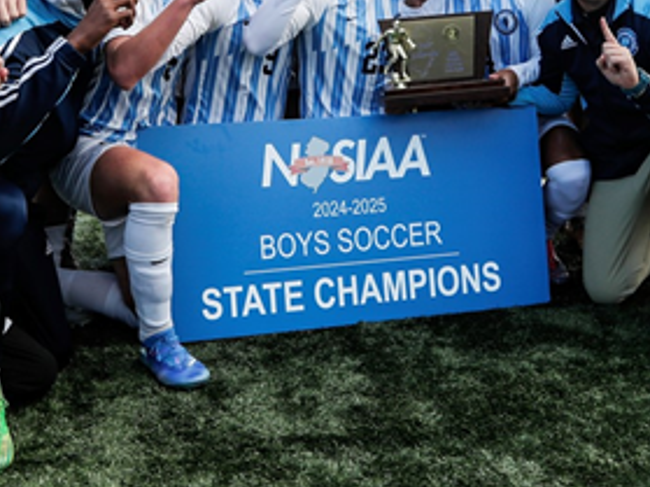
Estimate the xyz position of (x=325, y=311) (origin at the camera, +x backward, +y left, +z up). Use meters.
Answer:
(-4.15, 0.00, -0.20)

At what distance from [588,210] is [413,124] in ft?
2.10

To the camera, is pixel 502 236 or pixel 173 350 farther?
pixel 502 236

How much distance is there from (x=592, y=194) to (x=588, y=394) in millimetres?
1044

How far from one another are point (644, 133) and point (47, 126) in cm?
181

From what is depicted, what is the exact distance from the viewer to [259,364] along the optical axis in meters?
3.83

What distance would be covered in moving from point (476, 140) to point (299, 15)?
0.71 meters

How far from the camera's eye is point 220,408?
3.44 metres

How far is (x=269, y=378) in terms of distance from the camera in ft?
12.1

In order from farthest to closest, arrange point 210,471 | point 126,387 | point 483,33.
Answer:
point 483,33 > point 126,387 > point 210,471

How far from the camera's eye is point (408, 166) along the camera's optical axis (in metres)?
4.27

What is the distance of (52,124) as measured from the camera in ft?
12.4

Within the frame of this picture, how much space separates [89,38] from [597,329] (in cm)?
171

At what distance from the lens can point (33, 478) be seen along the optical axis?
2938mm

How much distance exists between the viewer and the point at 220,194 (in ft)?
13.3

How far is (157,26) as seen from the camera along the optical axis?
381cm

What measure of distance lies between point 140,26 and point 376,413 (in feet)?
4.19

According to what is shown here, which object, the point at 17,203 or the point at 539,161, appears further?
the point at 539,161

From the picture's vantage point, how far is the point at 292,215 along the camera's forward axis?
413 centimetres

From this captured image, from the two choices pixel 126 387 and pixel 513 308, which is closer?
pixel 126 387

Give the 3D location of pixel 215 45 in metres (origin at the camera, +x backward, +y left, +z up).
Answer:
(-4.07, 0.32, 0.58)

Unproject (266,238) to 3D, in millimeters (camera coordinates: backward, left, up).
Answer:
(-4091, 172, 15)

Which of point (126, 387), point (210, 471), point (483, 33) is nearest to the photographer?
point (210, 471)
